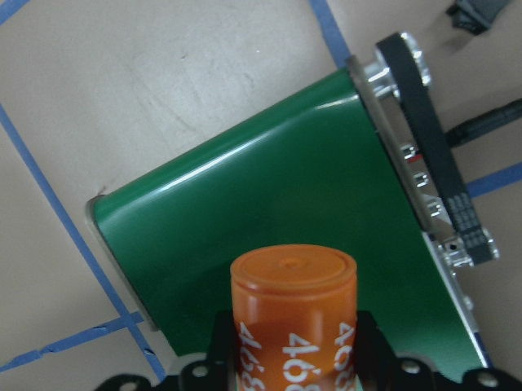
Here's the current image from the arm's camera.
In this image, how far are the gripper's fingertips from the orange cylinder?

about 1.8 inches

